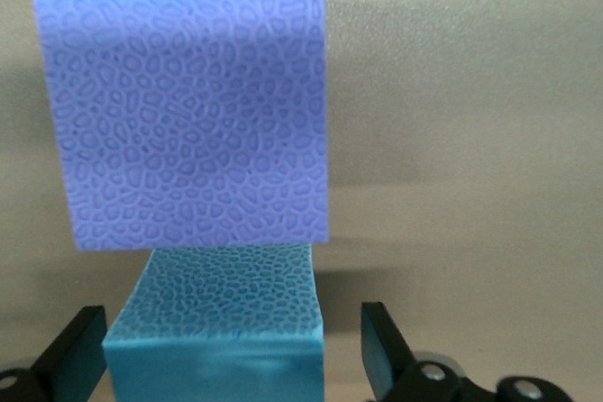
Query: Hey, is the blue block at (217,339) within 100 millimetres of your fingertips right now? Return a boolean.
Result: true
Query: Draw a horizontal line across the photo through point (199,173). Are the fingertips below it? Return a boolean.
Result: true
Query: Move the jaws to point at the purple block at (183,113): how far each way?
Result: left by 8 millimetres / up by 77 millimetres
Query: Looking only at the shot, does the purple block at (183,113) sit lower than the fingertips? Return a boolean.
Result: false
